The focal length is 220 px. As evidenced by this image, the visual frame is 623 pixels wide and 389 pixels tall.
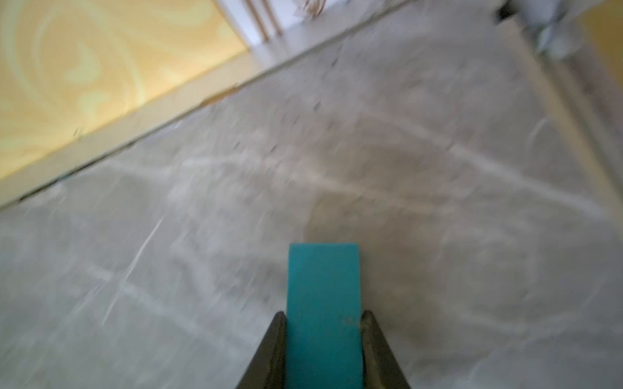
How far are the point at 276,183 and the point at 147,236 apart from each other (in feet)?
0.283

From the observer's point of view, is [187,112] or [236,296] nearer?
[236,296]

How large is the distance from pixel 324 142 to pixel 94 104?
0.168m

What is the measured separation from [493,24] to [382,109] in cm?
6.5

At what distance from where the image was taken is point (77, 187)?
0.156m

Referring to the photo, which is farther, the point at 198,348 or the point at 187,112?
the point at 187,112

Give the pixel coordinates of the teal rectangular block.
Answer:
(323, 282)

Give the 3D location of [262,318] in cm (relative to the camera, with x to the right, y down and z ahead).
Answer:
(-2.5, 5.8, 11.4)

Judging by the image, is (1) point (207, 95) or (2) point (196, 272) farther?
(1) point (207, 95)

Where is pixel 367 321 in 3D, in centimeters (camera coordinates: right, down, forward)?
(2.1, 4.5, 8.5)

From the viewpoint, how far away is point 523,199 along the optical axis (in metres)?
0.096

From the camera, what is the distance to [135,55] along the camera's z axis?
14.1cm

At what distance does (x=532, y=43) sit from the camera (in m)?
0.139

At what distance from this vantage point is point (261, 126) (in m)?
0.131

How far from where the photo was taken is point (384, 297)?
102mm

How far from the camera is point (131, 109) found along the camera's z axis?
0.172 m

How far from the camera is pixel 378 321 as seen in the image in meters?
0.101

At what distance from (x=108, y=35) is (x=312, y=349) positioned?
0.183 metres
